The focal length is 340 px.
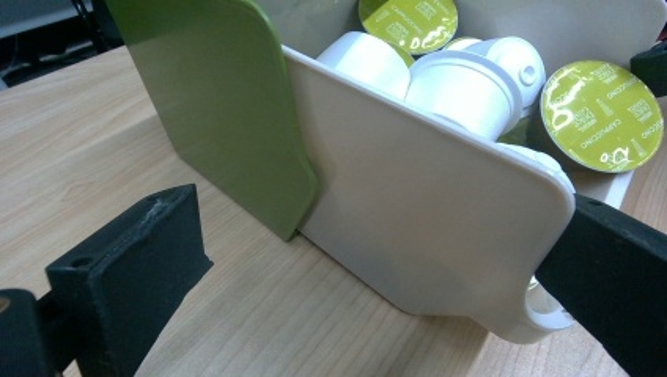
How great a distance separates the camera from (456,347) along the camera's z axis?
155mm

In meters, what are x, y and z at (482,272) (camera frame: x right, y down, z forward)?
(0.042, 0.024, 0.095)

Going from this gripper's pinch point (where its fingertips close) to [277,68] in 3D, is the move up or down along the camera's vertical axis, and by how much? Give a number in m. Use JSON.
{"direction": "up", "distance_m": 0.043}

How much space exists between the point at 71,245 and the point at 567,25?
29.1 cm

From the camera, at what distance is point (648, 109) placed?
150mm

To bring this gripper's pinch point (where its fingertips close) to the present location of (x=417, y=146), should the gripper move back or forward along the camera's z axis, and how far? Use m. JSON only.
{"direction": "back", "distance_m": 0.030}

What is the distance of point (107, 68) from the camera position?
34.6 centimetres

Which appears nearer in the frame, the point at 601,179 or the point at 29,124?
the point at 601,179

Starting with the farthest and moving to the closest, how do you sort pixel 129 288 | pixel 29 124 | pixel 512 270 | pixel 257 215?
pixel 29 124
pixel 257 215
pixel 512 270
pixel 129 288

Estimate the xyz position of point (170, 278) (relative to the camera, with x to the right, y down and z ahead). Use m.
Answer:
(-0.036, 0.020, 0.075)

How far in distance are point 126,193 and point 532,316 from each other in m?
0.23

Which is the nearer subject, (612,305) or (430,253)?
(612,305)

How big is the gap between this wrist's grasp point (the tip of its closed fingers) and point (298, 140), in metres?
0.04

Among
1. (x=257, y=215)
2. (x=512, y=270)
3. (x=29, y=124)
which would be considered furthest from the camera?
(x=29, y=124)

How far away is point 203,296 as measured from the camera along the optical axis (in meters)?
0.17

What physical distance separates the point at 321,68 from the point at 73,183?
231 millimetres

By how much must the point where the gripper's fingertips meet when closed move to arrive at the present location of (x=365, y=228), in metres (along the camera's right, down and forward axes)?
(0.002, 0.009, 0.018)

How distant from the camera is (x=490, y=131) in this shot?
0.479 feet

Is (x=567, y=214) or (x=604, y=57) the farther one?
(x=604, y=57)

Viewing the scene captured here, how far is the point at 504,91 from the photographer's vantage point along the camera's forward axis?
0.15 m

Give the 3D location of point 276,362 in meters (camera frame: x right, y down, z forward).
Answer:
(-0.025, 0.079, 0.153)

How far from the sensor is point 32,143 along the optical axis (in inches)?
10.43

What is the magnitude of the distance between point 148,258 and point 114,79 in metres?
0.34

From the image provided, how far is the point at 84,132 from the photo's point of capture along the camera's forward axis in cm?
27.3

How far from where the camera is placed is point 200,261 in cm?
8.7

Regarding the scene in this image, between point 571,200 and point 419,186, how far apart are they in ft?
0.11

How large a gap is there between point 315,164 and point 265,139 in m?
0.03
